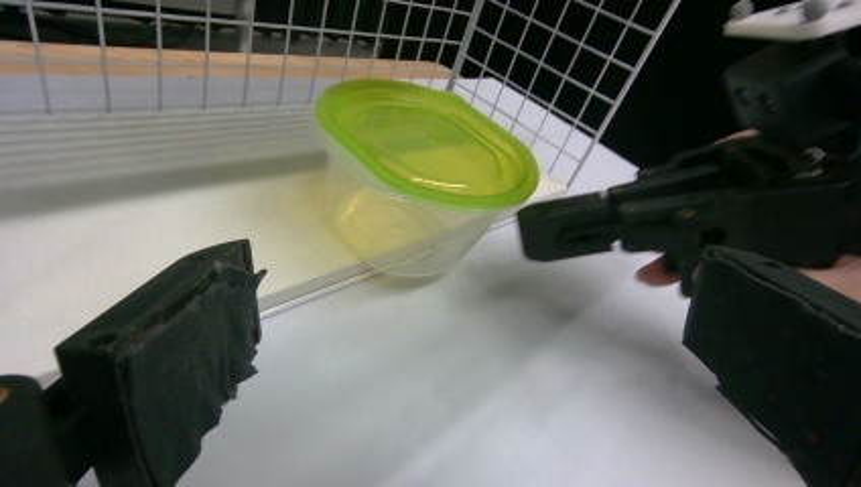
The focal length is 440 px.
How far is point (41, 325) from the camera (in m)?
0.14
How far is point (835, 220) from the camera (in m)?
0.16
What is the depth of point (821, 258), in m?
0.17
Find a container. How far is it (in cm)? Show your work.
Pixel: (419, 224)
Endpoints: (328, 89), (478, 238)
Apparent span = sqrt((478 - 328)^2 + (238 - 89)^2) = 211 px
Physical span: about 9.7 cm
Depth = focal length * physical span / apparent span = 440 * 9.7 / 211 = 20.2 cm
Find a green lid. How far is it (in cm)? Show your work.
Pixel: (429, 147)
Endpoints: (317, 120), (537, 168)
Apparent span = sqrt((537 - 317)^2 + (168 - 120)^2) = 225 px
Physical span: about 10.5 cm
Depth = focal length * physical span / apparent span = 440 * 10.5 / 225 = 20.5 cm
